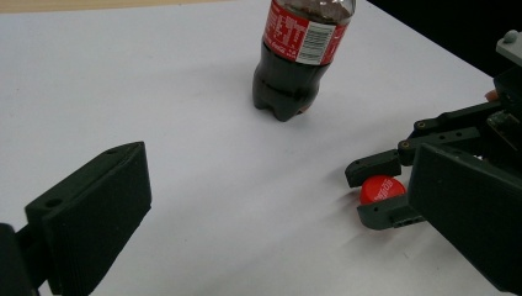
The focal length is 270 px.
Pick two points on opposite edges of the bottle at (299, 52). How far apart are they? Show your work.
Physical span ≈ 5.8 cm
Opposite edges: (263, 36), (328, 65)
Span in pixels = sqrt((328 - 263)^2 + (65 - 36)^2) = 71 px
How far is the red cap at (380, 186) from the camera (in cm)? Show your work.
Physical span ≈ 2.8 cm
Opposite edges: (361, 192), (400, 182)
Span in pixels = sqrt((400 - 361)^2 + (192 - 182)^2) = 40 px
Distance from the camera = focal length * physical span / span in pixels = 270 * 2.8 / 40 = 18.9 cm
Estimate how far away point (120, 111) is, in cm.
22.3
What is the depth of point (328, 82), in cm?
31.9
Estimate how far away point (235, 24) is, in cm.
36.3
